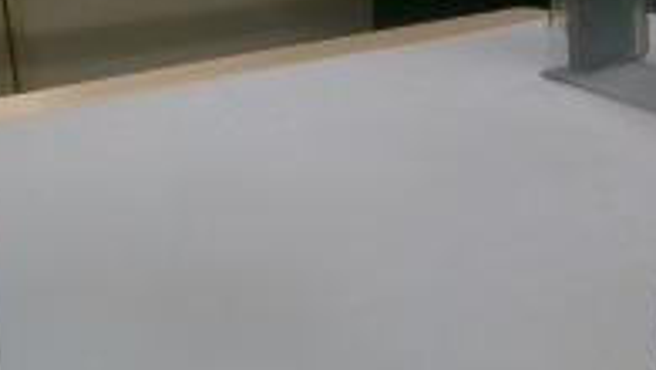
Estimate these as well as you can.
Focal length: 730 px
How far into the scene is the surface at (5, 159), counting from the camera?
Options: 63.8 centimetres | 108.5 centimetres | 37.5 centimetres | 184.3 centimetres
Answer:
37.5 centimetres
How much farther into the scene does the surface at (388, 119) lie than the surface at (146, 314)?
Options: 39.2 centimetres | 176.1 centimetres | 83.1 centimetres | 18.5 centimetres
Answer:
18.5 centimetres
Depth order question: does the surface at (287, 109) come after the surface at (415, 8) going away from the camera?
Options: Yes | No
Answer:
No
The surface at (287, 109) is how far from the surface at (5, 159)?
Options: 2.0 centimetres | 8.4 centimetres | 4.1 centimetres | 17.2 centimetres
Answer:
17.2 centimetres
please estimate depth for the surface at (489, 79)
Options: 251.2 centimetres | 88.2 centimetres | 148.8 centimetres | 52.3 centimetres
Answer:
52.3 centimetres
